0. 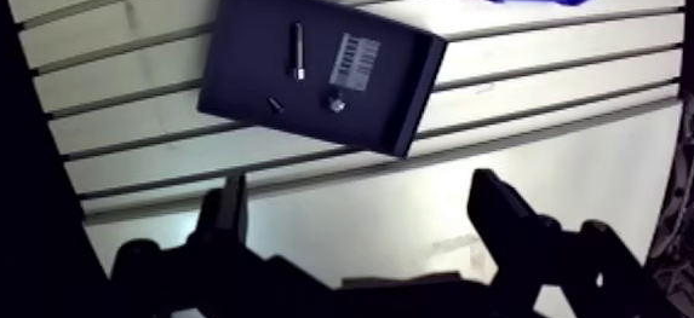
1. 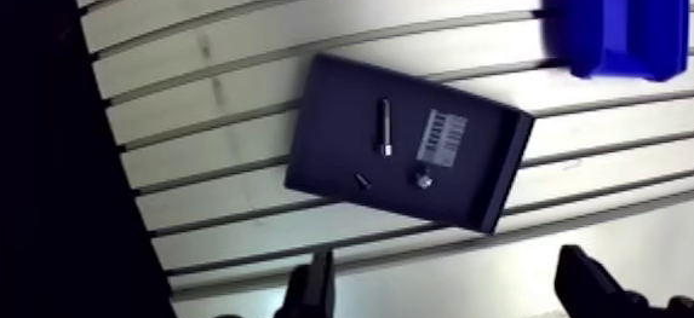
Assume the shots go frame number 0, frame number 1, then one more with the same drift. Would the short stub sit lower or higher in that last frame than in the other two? lower
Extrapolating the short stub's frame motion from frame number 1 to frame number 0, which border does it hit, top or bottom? top
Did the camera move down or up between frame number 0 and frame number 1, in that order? up
